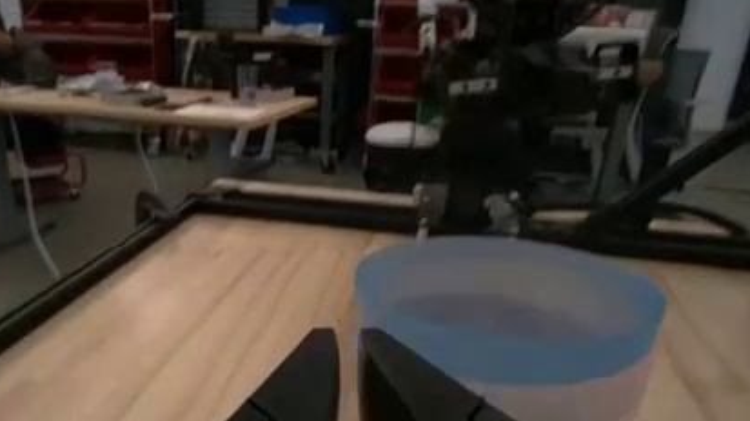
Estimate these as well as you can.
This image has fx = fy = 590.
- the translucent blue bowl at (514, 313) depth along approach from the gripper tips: 28 cm
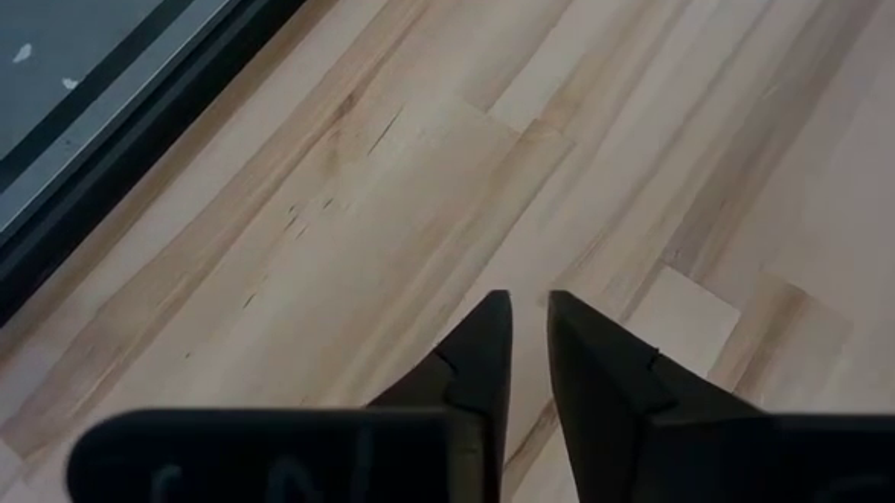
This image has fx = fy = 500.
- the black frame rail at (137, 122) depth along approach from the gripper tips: 16 cm
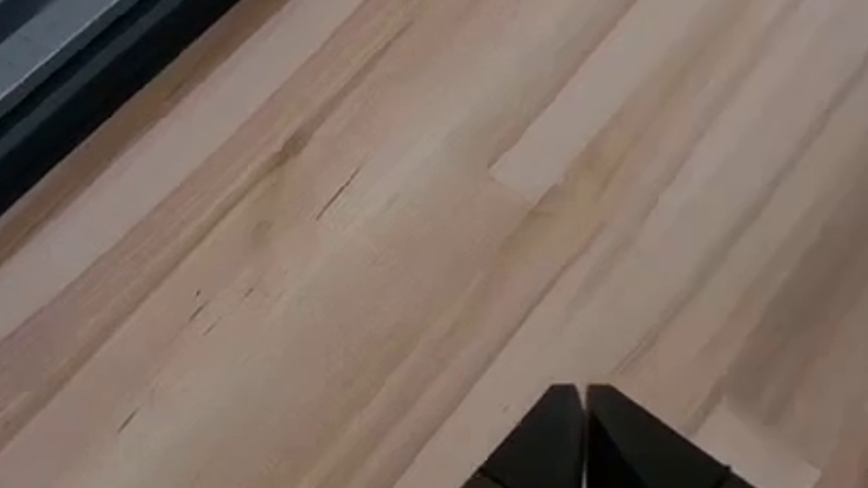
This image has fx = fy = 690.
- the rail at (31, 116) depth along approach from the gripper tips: 16 cm
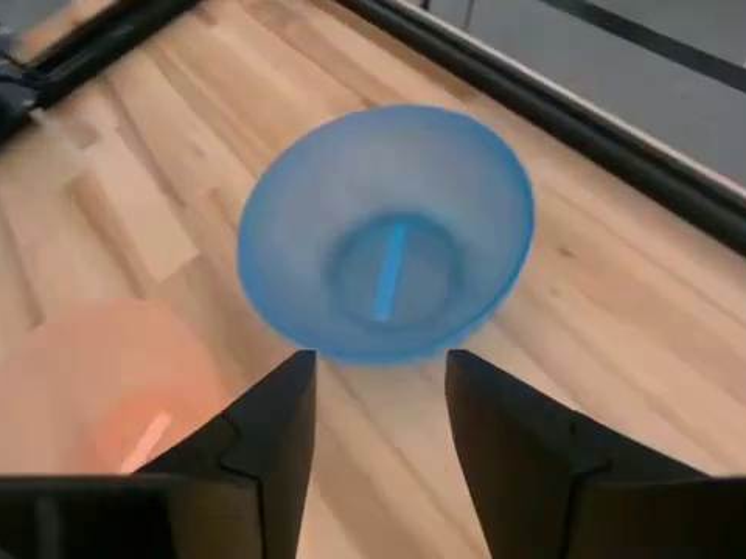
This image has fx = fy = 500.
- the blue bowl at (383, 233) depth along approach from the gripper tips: 26 cm
